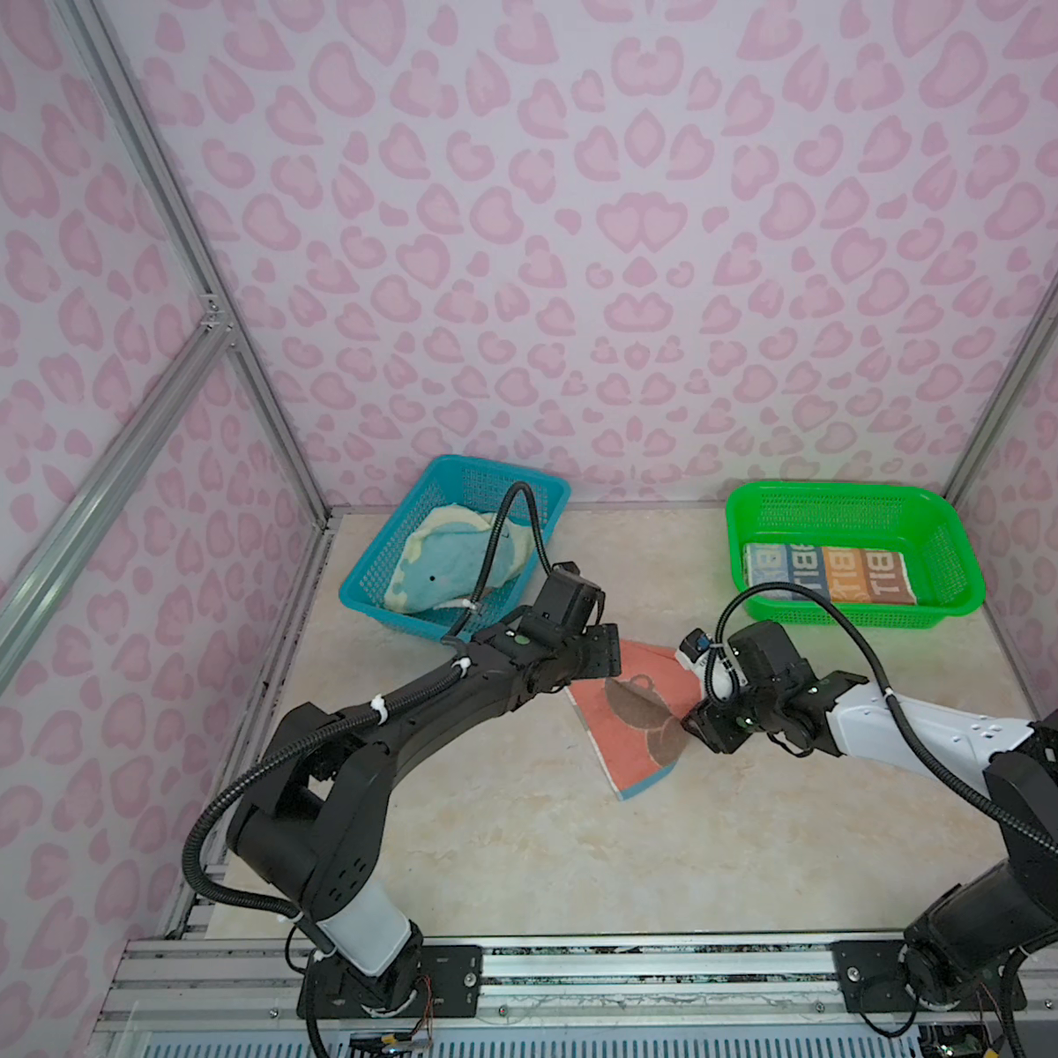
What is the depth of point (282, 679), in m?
1.029
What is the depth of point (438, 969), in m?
0.751
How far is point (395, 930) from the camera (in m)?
0.628
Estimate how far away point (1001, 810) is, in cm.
46.5
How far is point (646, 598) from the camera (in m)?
1.103
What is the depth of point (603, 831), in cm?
86.1
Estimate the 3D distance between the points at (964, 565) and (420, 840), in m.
0.894
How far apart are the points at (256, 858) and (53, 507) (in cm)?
47.7
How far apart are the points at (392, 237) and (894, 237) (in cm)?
68.6
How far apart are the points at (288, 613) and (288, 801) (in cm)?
76.5
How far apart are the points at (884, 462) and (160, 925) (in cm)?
130.6
